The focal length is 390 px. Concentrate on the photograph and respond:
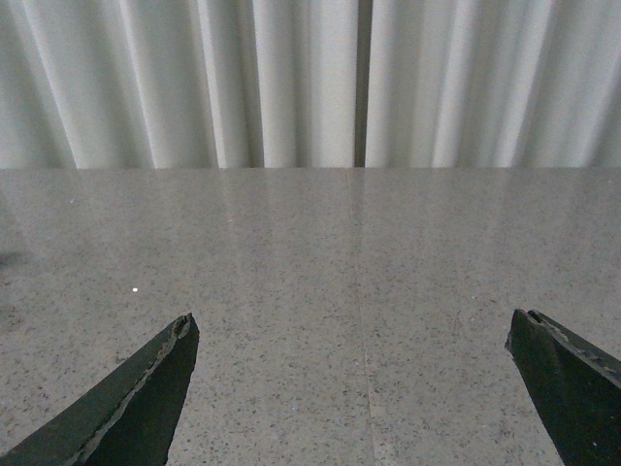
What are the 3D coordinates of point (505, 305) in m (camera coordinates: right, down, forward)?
(0.179, 0.062, 0.354)

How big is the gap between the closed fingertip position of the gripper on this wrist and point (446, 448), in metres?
0.19

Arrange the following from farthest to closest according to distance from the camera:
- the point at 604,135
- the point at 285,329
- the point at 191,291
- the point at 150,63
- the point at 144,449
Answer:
the point at 604,135, the point at 150,63, the point at 191,291, the point at 285,329, the point at 144,449

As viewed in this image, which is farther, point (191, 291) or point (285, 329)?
point (191, 291)

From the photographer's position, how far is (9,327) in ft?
1.09

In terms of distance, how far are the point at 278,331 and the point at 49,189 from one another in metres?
0.49

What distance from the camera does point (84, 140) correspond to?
2.157 feet

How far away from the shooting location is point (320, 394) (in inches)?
10.79

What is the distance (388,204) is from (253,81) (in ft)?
1.02

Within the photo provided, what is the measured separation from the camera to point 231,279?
39.1 centimetres

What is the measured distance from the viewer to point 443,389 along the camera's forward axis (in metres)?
0.28

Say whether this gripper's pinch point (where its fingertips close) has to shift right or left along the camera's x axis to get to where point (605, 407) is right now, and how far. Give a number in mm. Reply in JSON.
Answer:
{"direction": "right", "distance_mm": 47}

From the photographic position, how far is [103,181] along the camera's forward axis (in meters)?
0.62

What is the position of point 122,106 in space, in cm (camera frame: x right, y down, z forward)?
(-32.5, -22.7, 66.3)

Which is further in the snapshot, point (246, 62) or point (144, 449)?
point (246, 62)

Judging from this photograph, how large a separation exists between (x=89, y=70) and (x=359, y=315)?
0.59 meters

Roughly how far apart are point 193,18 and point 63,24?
0.19 meters

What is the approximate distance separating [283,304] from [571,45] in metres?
0.60

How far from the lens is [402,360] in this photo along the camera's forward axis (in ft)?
0.98

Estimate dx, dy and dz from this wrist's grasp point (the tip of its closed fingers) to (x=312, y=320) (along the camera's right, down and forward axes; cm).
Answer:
(-0.6, 5.0, 23.8)

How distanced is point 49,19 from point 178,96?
199 millimetres

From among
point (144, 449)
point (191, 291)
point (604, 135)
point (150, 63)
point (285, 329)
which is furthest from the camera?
point (604, 135)

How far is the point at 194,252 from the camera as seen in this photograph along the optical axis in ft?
1.42

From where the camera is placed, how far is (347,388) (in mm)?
278

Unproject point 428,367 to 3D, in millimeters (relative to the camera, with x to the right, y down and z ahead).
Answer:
(89, 99, 293)

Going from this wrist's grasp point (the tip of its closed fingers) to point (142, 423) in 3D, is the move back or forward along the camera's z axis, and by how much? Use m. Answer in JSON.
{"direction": "back", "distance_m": 0.027}
